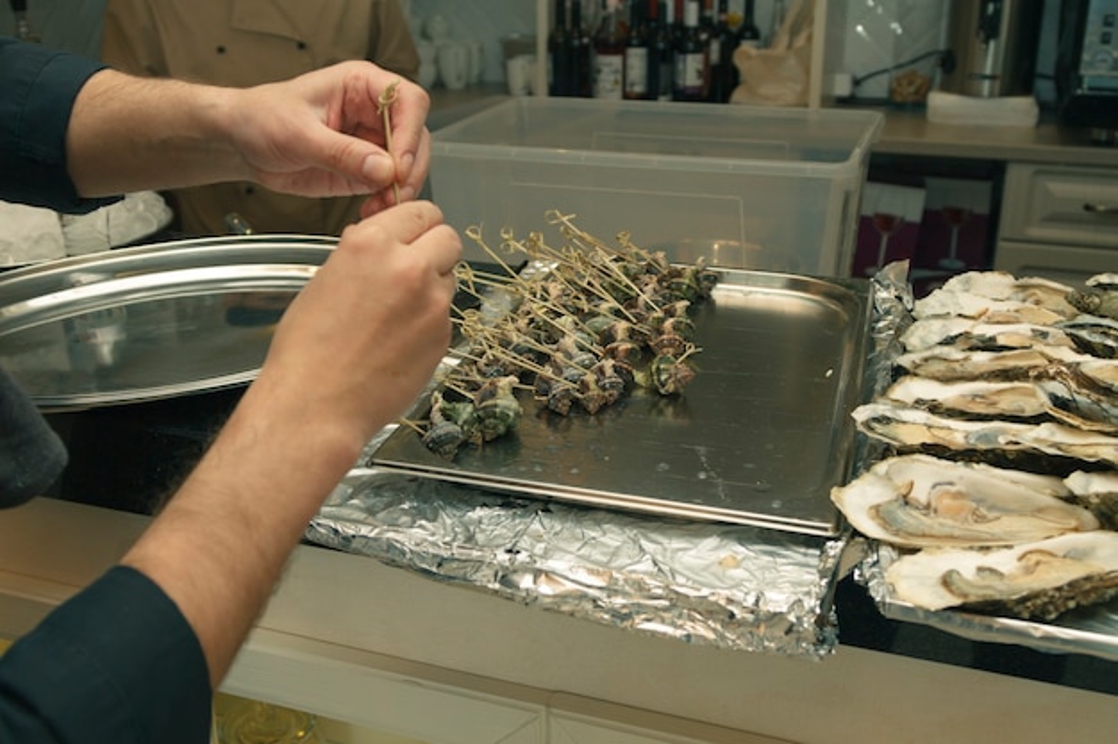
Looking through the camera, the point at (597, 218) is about 1615 millimeters away.
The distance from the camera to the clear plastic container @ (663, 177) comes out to 1547 millimeters.
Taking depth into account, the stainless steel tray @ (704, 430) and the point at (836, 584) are 182 millimeters apart.
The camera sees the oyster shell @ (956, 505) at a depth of 943 millimeters.
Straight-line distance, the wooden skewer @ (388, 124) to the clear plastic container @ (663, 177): 569 millimeters.
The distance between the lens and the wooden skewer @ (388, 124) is 1021 millimeters.
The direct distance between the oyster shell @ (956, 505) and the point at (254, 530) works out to 424 millimeters.
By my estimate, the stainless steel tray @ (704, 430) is 1063 millimeters from the camera.
